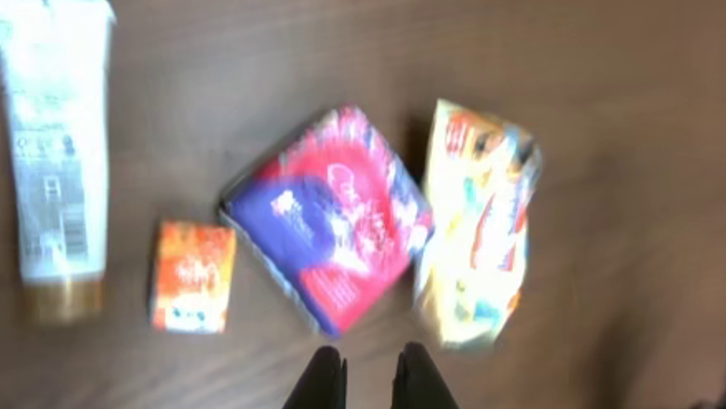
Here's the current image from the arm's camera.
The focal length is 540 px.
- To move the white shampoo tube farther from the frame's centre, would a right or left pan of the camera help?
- Right.
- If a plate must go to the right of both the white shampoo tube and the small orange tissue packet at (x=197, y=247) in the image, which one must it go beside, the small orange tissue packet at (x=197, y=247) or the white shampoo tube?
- The small orange tissue packet.
